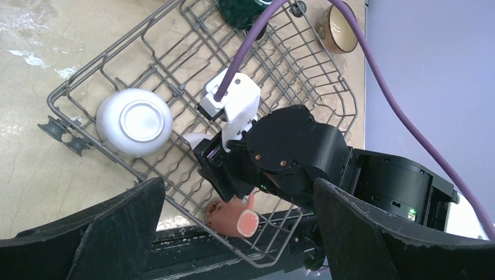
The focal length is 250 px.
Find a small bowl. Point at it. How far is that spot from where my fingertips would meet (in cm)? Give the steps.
Where the fingertips would meet: pixel (238, 182), depth: about 14.8 cm
Small bowl: pixel (135, 119), depth: about 35.4 cm
Forward = object depth - fingertip depth = 35.4 - 14.8 = 20.6 cm
Right of the fingertips: about -15.6 cm
Down from the fingertips: about -5.4 cm
Straight-line distance = sqrt(forward^2 + right^2 + down^2) = sqrt(20.6^2 + (-15.6)^2 + (-5.4)^2) = 26.4 cm
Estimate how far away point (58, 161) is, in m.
0.349
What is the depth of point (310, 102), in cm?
65.4
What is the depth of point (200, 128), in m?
0.477
